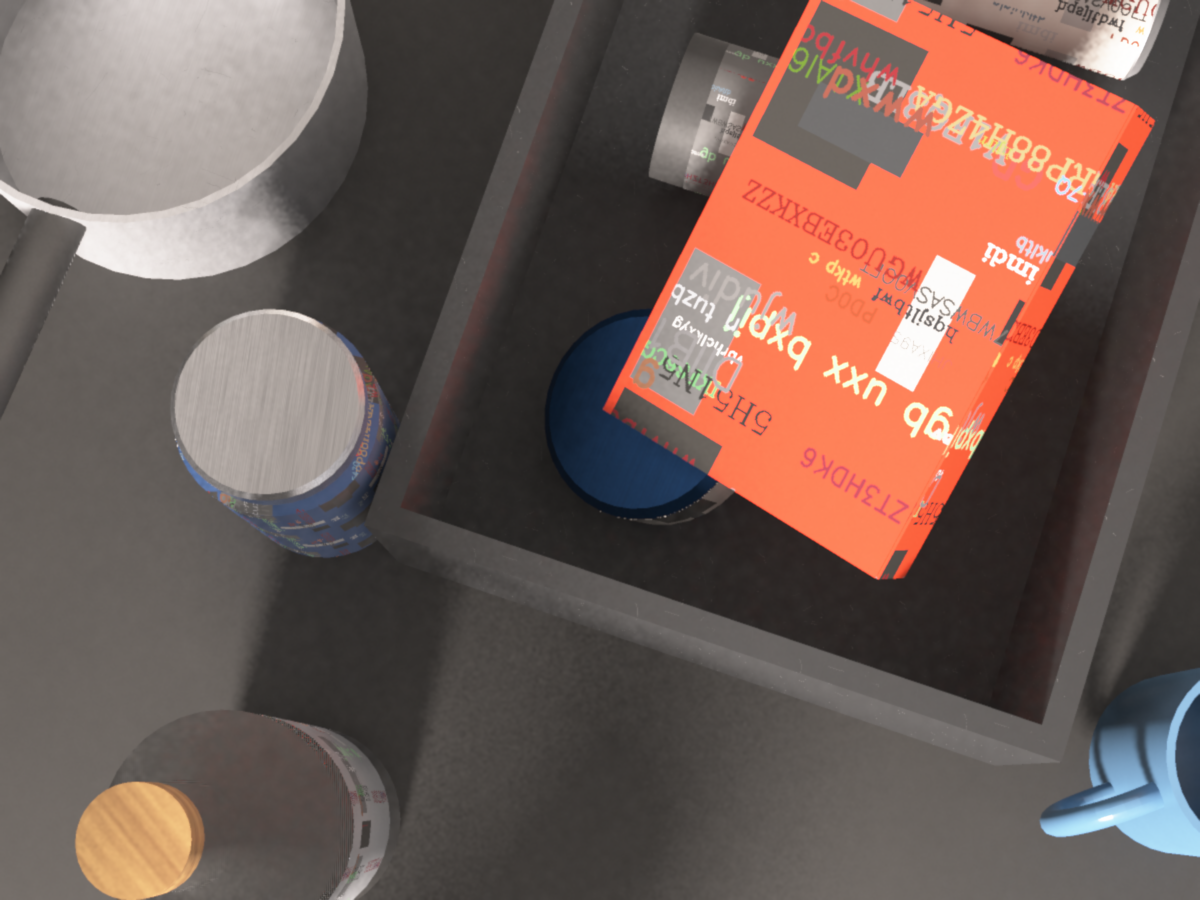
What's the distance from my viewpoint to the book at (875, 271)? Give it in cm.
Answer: 71.0 centimeters
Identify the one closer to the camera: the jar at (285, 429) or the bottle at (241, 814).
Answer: the bottle
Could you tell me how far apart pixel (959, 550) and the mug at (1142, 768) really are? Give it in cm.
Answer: 13.0 centimeters
